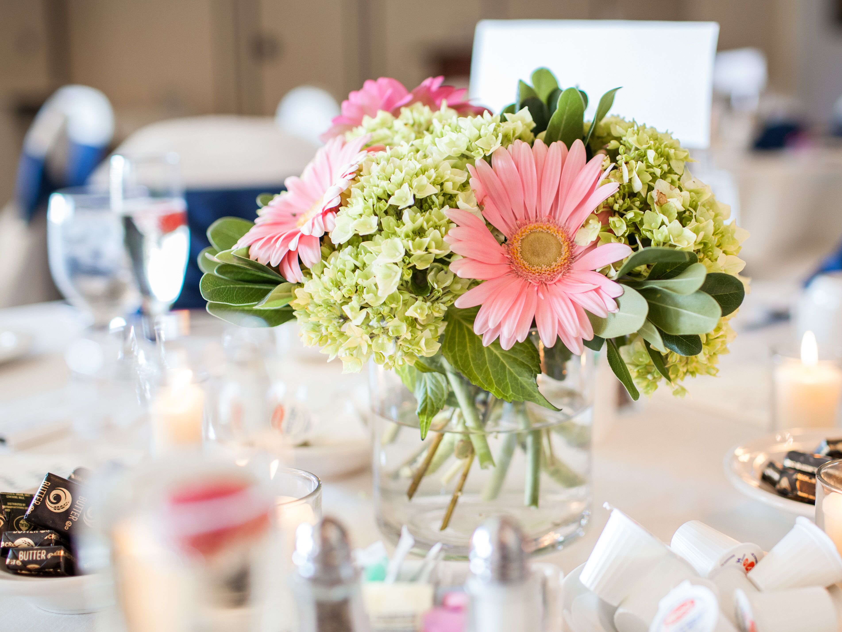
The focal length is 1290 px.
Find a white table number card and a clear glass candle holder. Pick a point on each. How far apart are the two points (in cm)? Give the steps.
White table number card: at (605, 64), depth ≈ 94.0 cm
Clear glass candle holder: at (807, 387), depth ≈ 94.0 cm
Difference across the image ≈ 27.6 cm
Depth difference = 94.0 − 94.0 = 0.0 cm
Straight-line distance = √(difference across the image² + depth difference²) = √(27.6² + 0.0²) = 27.6 cm
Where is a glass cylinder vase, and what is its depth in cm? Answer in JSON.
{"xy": [486, 458], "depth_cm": 76.2}
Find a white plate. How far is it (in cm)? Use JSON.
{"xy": [809, 439], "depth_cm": 88.5}
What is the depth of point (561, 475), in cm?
78.7
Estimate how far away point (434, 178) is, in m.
0.681
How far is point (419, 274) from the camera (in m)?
0.694
